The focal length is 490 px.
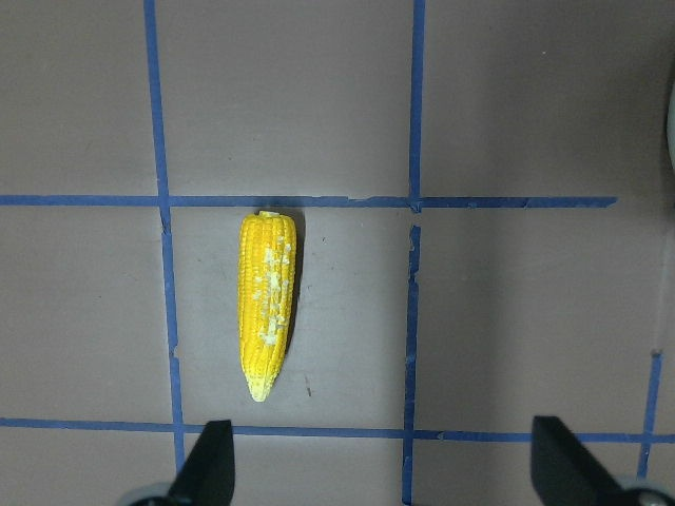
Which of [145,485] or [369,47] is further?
[145,485]

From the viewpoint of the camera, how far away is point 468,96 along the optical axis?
1.432 feet

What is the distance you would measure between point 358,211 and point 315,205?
0.04 meters

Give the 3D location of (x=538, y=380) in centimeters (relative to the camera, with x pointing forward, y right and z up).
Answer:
(48.6, 19.6, -12.8)

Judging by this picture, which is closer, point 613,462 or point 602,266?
point 602,266

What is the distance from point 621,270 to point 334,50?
33.6 centimetres

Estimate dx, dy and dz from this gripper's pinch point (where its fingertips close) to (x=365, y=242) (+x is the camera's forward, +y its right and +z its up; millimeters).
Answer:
(307, 10, 67)

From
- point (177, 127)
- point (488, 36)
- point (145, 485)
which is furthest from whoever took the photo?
point (145, 485)

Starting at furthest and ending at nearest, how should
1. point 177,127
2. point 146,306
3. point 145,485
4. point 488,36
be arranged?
point 145,485, point 146,306, point 177,127, point 488,36

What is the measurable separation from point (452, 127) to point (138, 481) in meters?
0.49

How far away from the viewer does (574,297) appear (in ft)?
1.54

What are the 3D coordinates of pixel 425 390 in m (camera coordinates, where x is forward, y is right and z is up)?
(0.494, 0.084, -0.140)

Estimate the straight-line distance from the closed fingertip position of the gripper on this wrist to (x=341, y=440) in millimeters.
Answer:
375

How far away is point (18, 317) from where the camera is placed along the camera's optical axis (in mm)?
498

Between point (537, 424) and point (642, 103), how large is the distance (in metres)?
0.40

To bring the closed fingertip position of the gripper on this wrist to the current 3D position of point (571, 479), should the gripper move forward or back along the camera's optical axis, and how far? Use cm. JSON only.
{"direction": "back", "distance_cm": 4.1}

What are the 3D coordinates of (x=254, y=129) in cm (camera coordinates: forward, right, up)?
(45.1, -8.1, 11.4)

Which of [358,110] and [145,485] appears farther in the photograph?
[145,485]

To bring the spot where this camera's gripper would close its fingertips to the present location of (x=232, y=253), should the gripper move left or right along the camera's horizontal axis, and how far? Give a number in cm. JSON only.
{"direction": "left", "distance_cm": 11.9}

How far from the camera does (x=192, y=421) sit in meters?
0.51

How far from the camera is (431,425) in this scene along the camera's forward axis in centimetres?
50.1

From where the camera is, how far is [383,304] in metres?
0.48

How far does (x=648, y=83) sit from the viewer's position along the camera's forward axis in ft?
1.40

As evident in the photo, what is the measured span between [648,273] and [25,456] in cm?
67.1

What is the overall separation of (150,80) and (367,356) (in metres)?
0.33

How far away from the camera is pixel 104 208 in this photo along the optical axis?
0.47 meters

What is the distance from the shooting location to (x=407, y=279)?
18.60 inches
